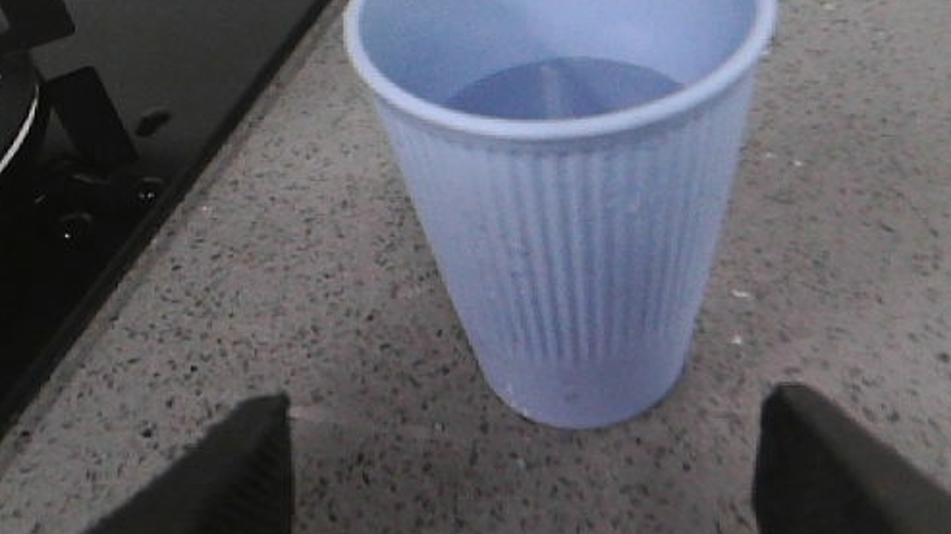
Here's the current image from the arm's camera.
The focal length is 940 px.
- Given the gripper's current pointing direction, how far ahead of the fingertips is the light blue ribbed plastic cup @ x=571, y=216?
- 0.061 metres
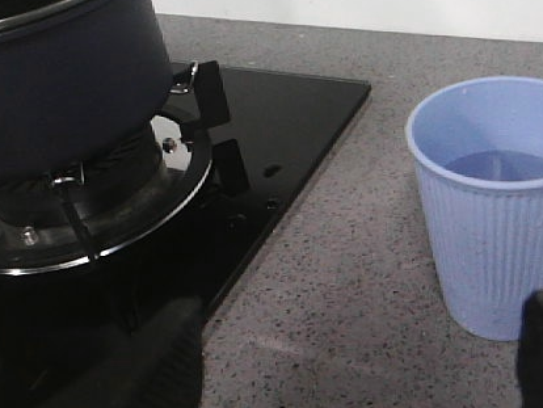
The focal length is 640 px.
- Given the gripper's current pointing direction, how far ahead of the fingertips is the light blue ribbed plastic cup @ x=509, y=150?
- 0.195 metres
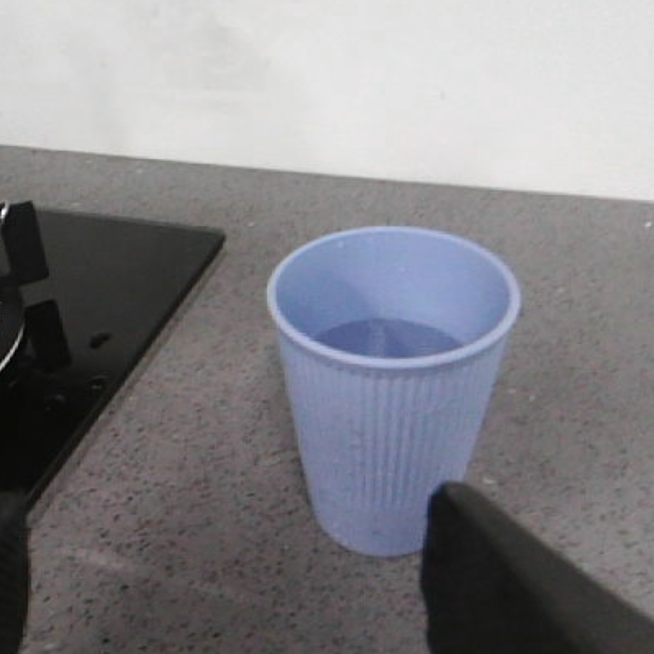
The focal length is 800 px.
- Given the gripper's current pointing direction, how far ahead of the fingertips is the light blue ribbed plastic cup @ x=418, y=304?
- 0.192 metres
